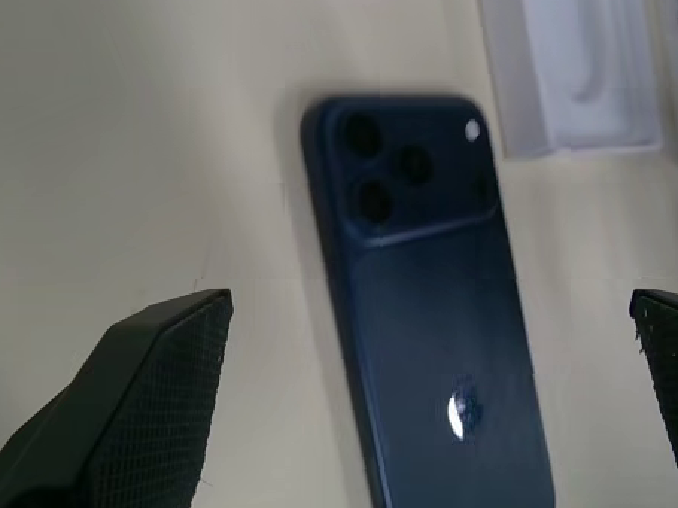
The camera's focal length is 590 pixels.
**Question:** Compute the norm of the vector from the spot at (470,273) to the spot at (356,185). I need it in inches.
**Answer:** 2.2

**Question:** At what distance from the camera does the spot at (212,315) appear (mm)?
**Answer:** 94

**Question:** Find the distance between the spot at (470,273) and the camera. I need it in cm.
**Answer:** 20.1

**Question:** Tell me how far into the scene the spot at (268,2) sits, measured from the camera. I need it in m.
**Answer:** 0.166

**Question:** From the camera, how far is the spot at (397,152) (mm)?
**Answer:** 185

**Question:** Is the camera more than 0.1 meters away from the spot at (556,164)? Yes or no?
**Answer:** Yes.

